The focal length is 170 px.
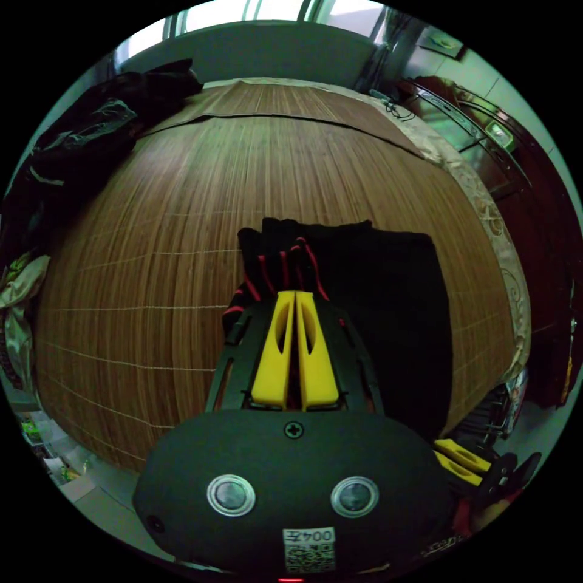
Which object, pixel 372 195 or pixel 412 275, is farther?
pixel 372 195

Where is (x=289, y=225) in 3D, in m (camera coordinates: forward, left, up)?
(0.227, 0.005, 0.099)

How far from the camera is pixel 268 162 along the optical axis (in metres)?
0.277

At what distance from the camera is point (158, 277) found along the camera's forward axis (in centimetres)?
19.2

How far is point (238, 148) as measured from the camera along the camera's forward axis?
10.96 inches

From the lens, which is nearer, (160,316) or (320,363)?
(320,363)

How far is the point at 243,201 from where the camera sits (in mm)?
244

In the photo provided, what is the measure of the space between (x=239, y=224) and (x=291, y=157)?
210 mm

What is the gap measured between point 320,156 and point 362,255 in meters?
0.276

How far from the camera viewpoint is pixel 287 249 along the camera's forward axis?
0.196 meters

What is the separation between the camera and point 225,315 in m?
0.186

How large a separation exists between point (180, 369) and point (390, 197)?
490 mm

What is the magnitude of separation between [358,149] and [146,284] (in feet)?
1.880

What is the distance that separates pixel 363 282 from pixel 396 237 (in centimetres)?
10.7

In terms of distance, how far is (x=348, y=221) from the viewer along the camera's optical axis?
0.264 m

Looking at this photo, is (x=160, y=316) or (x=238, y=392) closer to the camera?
(x=238, y=392)

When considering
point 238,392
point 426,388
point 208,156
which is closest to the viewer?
point 238,392

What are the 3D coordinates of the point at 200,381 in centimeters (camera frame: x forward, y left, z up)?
(17.2, 11.0, -10.1)

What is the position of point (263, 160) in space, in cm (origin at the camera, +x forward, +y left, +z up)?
(27.7, 6.0, 27.6)

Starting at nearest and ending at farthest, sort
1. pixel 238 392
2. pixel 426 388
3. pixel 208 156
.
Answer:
pixel 238 392 → pixel 426 388 → pixel 208 156

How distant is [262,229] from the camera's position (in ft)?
0.732

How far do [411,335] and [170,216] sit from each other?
40.2cm

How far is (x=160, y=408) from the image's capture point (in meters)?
0.149
